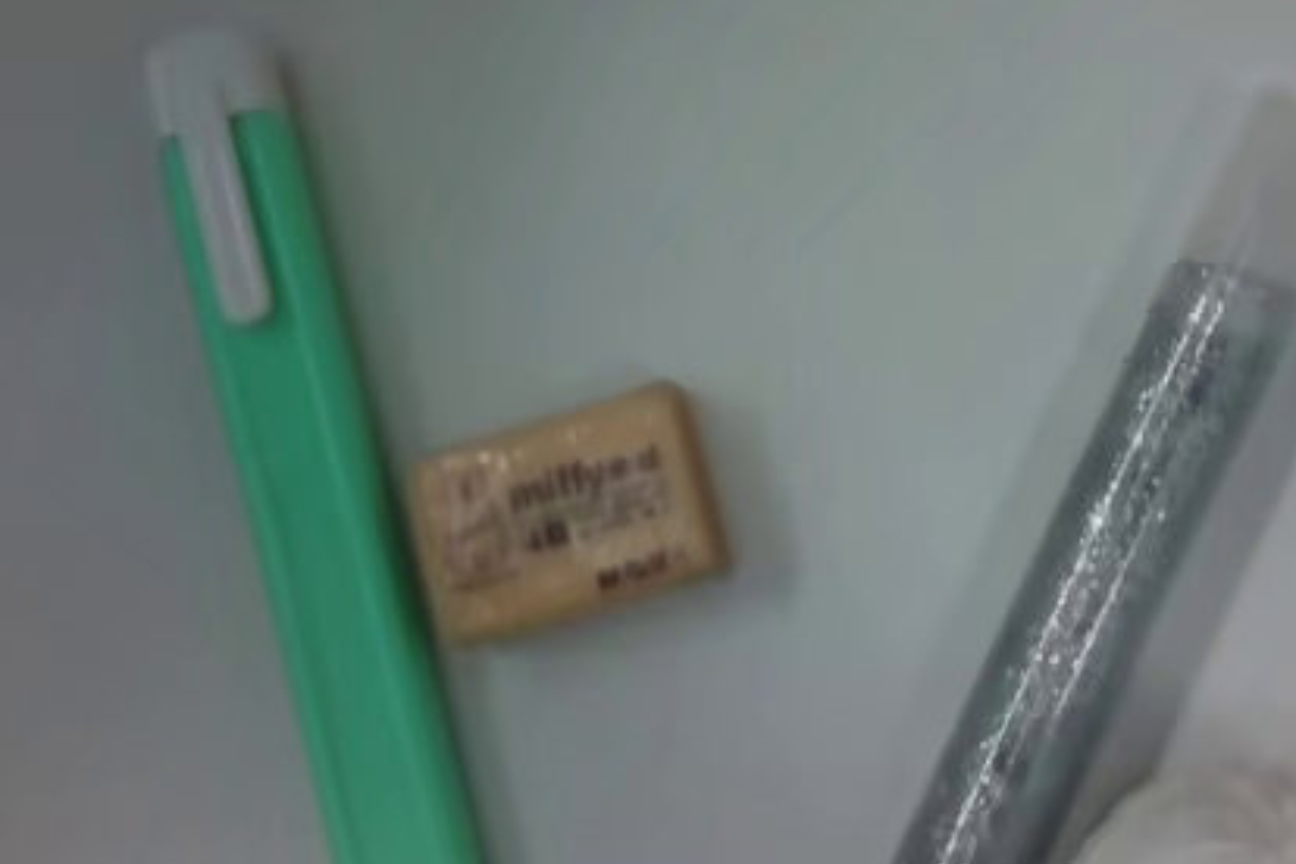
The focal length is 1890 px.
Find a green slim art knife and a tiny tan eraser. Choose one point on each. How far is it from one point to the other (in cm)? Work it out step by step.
Green slim art knife: at (342, 543), depth ≈ 21.2 cm
Tiny tan eraser: at (565, 511), depth ≈ 20.5 cm
Difference in the image plane ≈ 2.6 cm
Depth difference = 21.2 − 20.5 = 0.7 cm
Total distance = √(difference in the image plane² + depth difference²) = √(2.6² + 0.7²) = 2.7 cm
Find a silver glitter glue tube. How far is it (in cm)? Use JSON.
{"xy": [1106, 637], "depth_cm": 20.6}
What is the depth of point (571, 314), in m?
0.223
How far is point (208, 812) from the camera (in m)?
0.220
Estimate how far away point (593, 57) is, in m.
0.229
